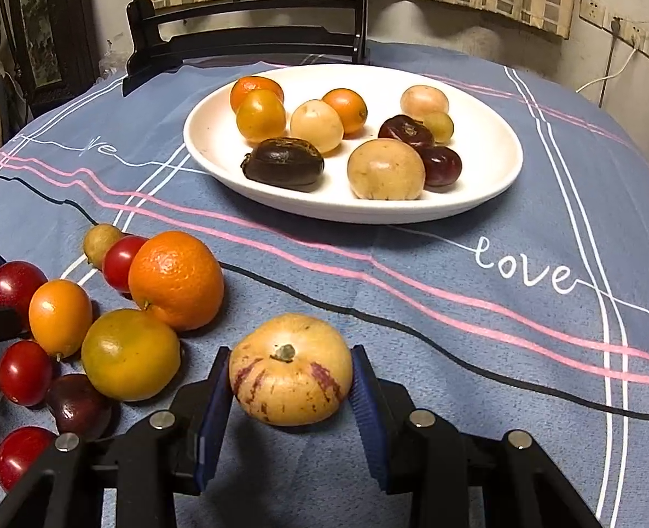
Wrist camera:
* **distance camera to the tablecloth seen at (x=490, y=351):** 0.135 metres
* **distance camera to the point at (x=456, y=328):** 0.145 metres
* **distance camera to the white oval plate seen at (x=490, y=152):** 0.230 metres
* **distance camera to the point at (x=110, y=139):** 0.270 metres
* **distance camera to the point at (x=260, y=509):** 0.095 metres
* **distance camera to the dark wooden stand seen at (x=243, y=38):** 0.392 metres
